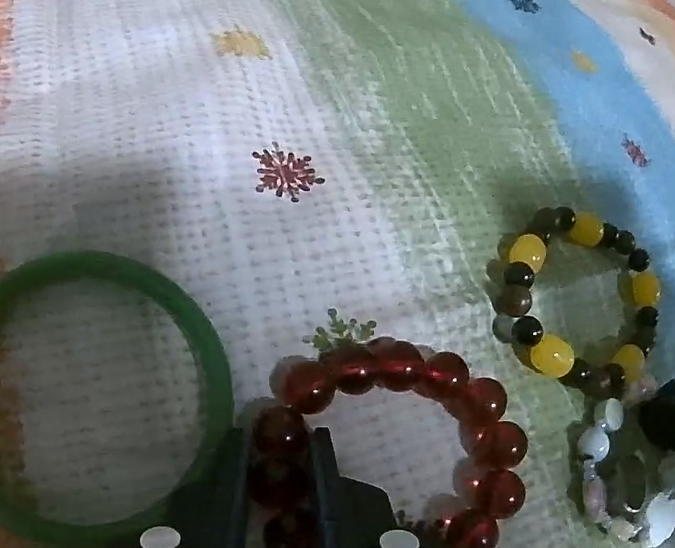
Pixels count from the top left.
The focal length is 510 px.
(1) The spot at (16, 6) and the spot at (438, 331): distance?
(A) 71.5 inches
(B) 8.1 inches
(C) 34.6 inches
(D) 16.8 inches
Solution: B
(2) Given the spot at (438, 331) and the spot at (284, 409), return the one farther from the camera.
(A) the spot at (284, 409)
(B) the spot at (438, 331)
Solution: B
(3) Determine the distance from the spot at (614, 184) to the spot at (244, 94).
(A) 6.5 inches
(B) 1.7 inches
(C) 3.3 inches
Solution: A
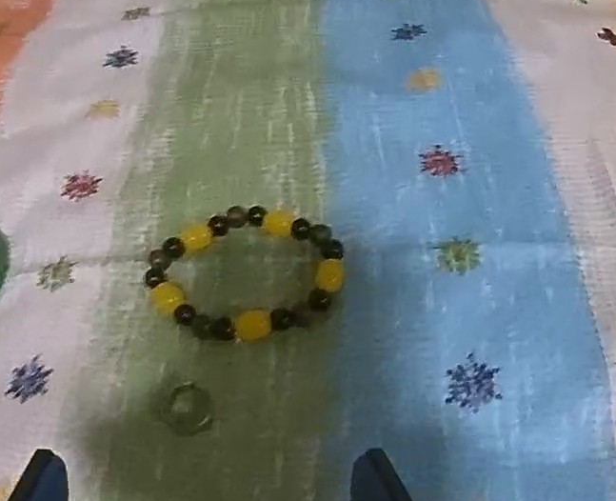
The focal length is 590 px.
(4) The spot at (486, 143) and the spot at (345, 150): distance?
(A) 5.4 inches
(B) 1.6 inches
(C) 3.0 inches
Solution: C
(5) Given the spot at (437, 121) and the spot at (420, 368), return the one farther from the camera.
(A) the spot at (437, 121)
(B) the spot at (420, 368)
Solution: A
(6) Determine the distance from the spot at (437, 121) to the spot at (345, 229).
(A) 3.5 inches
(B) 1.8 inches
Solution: A
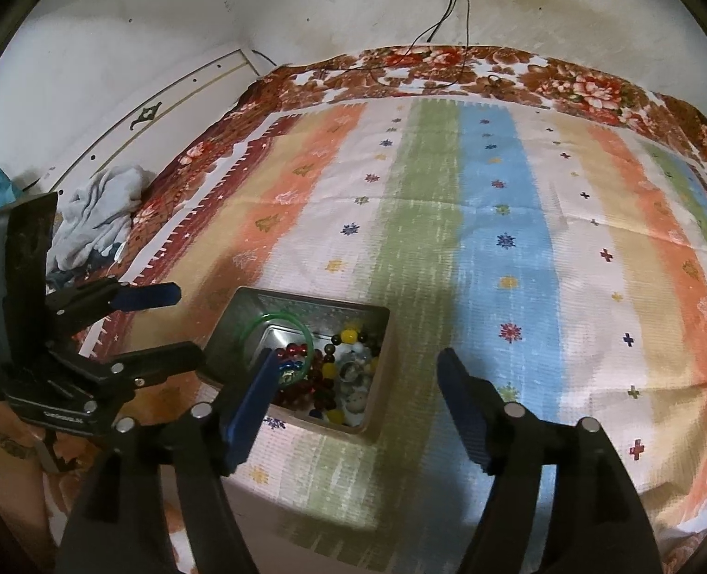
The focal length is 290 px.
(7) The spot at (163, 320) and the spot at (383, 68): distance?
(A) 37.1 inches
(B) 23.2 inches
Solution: A
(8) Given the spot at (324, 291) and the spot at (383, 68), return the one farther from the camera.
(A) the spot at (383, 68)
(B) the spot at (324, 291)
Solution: A
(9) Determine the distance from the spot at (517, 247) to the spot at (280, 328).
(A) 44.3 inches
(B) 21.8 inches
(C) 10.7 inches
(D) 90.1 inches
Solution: C
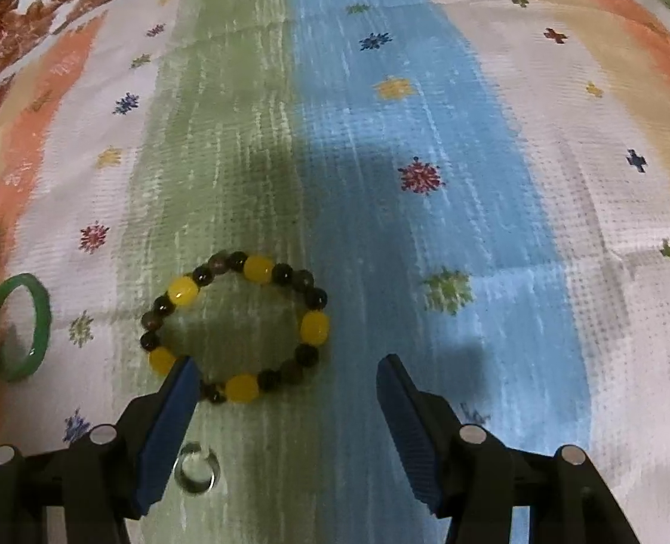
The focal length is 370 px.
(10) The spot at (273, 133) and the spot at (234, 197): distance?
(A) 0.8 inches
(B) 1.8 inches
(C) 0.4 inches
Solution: B
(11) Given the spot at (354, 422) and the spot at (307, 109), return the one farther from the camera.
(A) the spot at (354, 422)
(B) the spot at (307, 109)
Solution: B
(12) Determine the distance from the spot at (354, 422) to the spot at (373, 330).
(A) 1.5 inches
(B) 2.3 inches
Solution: A
